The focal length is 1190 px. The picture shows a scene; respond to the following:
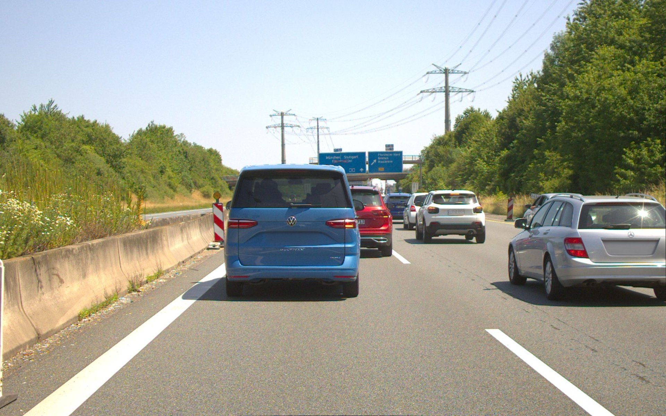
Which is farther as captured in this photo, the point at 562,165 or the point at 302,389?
the point at 562,165

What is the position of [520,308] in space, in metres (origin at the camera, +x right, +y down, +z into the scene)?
(2.45, 1.35, 15.39)

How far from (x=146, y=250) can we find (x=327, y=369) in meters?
9.54

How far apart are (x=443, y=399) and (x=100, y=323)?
19.2 feet

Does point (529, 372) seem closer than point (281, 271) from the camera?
Yes

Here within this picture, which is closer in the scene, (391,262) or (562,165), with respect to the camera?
(391,262)

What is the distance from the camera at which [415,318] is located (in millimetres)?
14165

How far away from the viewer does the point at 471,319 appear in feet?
45.5

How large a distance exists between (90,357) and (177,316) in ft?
11.8

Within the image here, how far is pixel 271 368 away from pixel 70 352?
2.04 m

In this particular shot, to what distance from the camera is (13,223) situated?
486 inches

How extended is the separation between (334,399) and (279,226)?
24.3 ft

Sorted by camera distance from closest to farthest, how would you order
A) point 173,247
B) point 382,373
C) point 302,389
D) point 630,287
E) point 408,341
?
point 302,389 → point 382,373 → point 408,341 → point 630,287 → point 173,247

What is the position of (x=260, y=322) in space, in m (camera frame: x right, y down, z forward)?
(-0.80, 1.35, 13.59)

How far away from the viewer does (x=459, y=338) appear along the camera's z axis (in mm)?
12168

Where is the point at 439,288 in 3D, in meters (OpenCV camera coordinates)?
(1.69, 1.30, 18.46)

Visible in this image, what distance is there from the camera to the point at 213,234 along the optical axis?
32729 millimetres

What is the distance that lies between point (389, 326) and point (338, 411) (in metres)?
5.15

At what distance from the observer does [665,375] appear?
9.78 metres

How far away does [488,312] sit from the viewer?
14.9 m

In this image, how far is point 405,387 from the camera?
9220 millimetres

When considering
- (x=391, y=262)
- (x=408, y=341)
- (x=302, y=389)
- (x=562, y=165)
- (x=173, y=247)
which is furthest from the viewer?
(x=562, y=165)

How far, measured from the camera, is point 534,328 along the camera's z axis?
1317 centimetres
